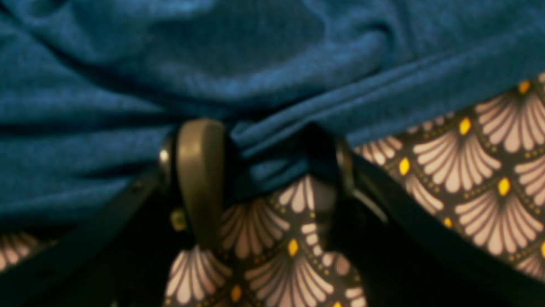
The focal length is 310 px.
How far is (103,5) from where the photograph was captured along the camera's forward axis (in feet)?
0.353

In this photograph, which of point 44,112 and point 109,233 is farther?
point 44,112

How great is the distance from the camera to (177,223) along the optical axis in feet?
0.291

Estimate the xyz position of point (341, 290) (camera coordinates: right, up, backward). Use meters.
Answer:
(0.027, -0.053, -0.116)

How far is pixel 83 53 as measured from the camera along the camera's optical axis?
0.101m

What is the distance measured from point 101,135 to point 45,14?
4.4cm

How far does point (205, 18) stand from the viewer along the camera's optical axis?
109 mm

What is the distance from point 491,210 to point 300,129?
81 mm

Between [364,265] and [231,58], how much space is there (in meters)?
0.081

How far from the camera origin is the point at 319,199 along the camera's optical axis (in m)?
0.099

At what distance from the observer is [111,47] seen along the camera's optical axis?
0.106m

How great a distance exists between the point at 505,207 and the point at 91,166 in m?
0.152

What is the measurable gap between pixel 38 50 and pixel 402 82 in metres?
0.126

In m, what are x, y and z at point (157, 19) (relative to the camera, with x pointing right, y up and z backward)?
(-0.040, 0.046, -0.106)

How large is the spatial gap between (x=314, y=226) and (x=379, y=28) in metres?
0.079

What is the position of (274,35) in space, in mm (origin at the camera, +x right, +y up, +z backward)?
(1, 43, -114)

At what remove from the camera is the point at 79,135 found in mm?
105

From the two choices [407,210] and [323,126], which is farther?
[323,126]

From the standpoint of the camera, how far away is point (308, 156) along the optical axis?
0.350 ft

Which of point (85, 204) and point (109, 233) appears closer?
point (109, 233)

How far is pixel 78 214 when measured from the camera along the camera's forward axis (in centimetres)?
10.1
